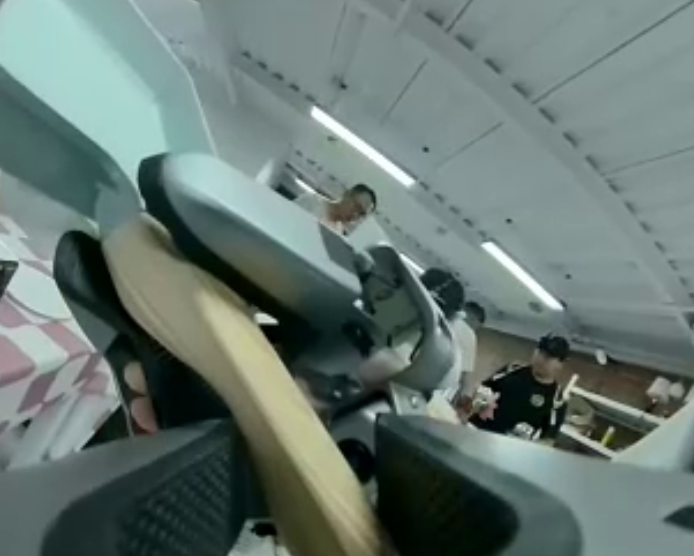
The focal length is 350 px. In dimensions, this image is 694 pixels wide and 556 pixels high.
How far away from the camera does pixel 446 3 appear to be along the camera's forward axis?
1.71m

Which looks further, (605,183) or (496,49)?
(605,183)

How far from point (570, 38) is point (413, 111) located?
1540 millimetres

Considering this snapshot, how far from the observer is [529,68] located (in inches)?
71.27

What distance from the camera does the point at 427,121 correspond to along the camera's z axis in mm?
2860

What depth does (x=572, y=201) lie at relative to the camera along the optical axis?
8.467 ft

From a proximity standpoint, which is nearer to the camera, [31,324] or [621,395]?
[31,324]

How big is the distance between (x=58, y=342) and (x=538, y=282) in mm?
4166

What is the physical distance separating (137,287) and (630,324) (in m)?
4.75

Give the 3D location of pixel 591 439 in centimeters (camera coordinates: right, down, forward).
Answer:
(246.0, 163.4, 303.0)

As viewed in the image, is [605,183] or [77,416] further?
[605,183]

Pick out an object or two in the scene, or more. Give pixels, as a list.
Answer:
- handle (270,421)

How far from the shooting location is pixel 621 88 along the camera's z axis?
1.54 meters

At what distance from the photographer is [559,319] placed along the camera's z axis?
4127mm

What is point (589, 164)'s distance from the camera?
2152mm

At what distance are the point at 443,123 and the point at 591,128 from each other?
1.19 metres

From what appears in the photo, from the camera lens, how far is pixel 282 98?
3.68 meters

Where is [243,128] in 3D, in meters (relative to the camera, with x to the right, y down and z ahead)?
(-1.465, -2.147, 4.562)
